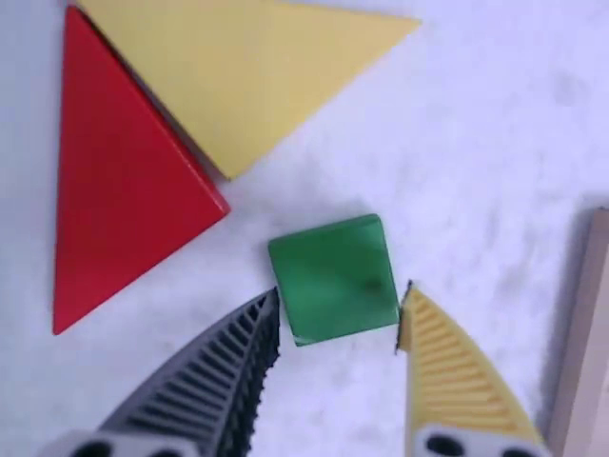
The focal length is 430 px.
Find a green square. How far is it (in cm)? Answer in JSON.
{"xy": [333, 276], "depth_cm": 13.3}
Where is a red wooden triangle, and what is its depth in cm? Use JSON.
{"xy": [125, 182], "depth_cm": 12.5}
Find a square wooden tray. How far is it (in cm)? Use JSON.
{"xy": [582, 353], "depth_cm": 14.2}
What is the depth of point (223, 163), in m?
0.123
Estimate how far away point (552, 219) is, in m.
0.140
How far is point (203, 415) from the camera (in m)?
0.081
